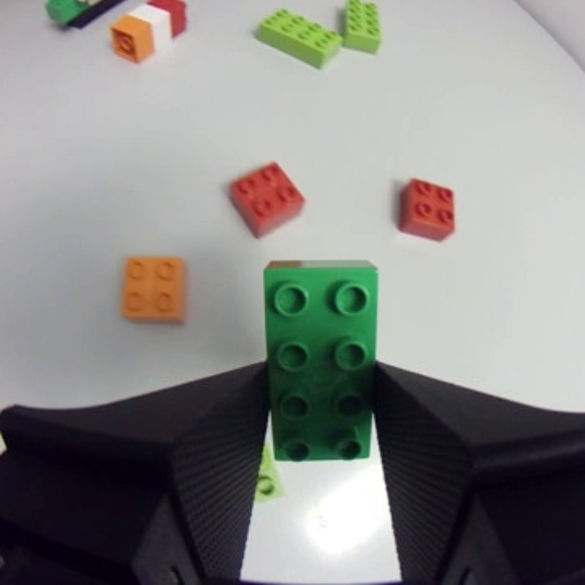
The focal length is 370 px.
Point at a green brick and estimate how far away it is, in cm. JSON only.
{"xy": [320, 351], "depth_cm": 10.1}
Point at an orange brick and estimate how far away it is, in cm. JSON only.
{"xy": [153, 288], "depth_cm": 17.0}
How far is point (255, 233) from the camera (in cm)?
20.5
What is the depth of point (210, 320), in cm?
19.1
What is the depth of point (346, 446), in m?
0.107
